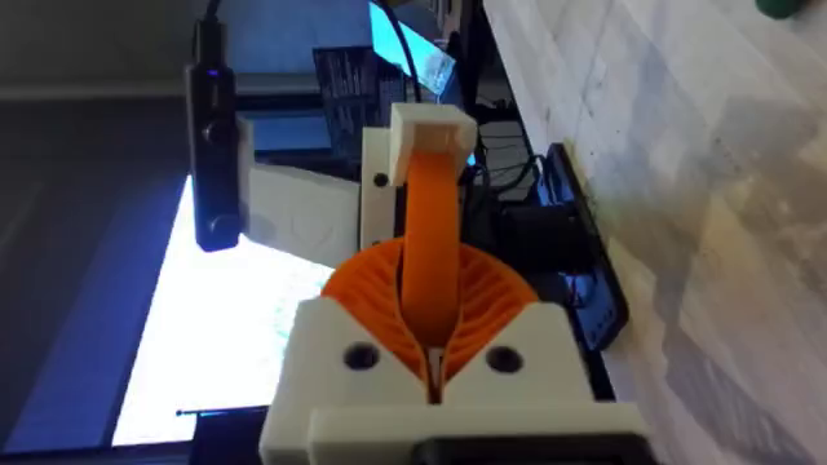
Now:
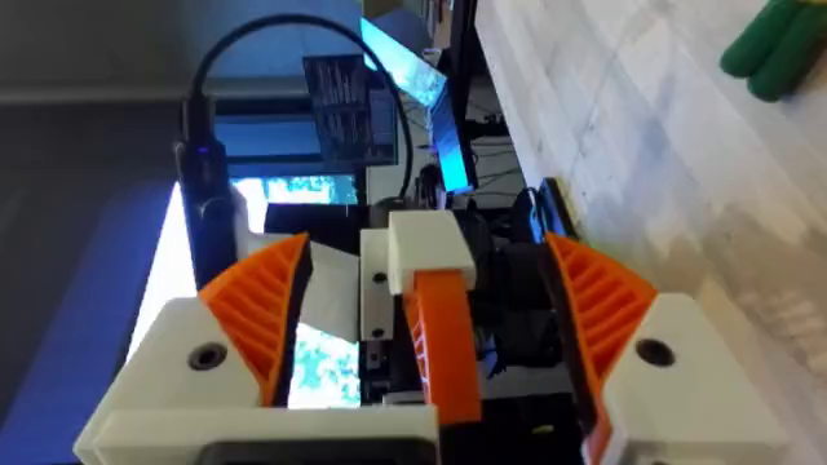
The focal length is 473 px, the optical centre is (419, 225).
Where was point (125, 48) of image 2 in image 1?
[139, 45]
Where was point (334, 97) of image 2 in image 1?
[343, 89]
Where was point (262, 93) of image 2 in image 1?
[273, 89]
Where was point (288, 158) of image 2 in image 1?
[298, 152]
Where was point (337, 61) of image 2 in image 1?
[348, 53]
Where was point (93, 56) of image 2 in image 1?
[107, 52]
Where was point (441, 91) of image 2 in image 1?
[449, 76]
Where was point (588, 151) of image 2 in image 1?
[596, 110]
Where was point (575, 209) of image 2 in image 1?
[583, 170]
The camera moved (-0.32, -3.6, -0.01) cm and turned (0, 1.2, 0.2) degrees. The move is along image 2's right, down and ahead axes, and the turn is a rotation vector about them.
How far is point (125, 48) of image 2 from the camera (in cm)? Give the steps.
Match in image 1: (139, 45)
Lens distortion: small
With the camera's turn undone = (139, 45) rotated by (0, -1.2, -0.2) degrees = (125, 44)
Disparity in y = 44 − 48 = -4 px, too small to triangulate
Estimated depth ≈ 334.6 cm
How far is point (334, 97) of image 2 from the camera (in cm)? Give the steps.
Match in image 1: (343, 89)
Lens distortion: small
With the camera's turn undone = (343, 89) rotated by (0, -1.2, -0.2) degrees = (332, 89)
Disparity in y = 89 − 97 = -8 px, too small to triangulate
Estimated depth ≈ 204.4 cm
